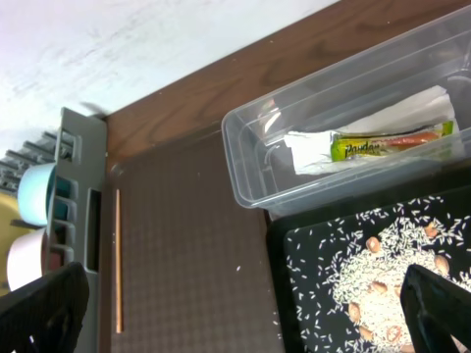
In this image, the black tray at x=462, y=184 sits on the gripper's right.
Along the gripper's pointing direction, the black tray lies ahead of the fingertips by 9.7in.
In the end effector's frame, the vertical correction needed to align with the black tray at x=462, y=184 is 3.3in down.
